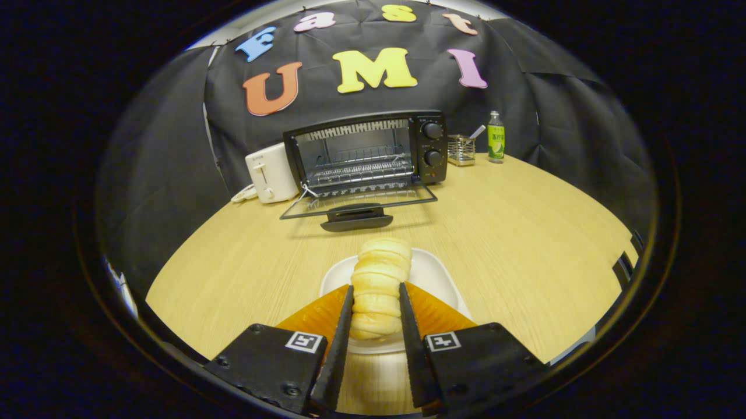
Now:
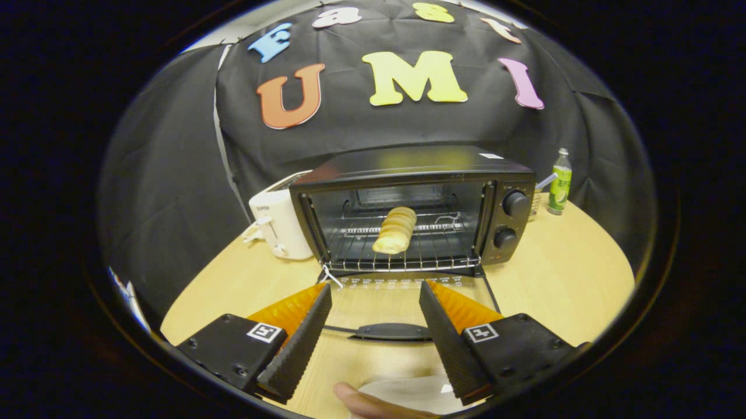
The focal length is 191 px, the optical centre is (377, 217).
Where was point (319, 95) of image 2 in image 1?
[296, 87]
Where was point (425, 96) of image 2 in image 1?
[382, 83]
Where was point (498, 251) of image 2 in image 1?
[431, 168]
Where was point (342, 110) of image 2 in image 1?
[315, 98]
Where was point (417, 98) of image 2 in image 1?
[375, 85]
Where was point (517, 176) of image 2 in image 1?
[429, 113]
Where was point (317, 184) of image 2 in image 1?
[300, 128]
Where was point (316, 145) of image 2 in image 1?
[293, 126]
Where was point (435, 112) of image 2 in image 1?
[390, 95]
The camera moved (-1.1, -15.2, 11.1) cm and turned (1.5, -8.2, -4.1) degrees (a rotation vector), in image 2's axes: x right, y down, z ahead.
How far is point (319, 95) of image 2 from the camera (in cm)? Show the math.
Same point in image 1: (296, 87)
Lens distortion: too large to triangulate
Depth ≈ 51.5 cm
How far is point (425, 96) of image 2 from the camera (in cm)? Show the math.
Same point in image 1: (382, 83)
Lens distortion: too large to triangulate
Depth ≈ 48.8 cm
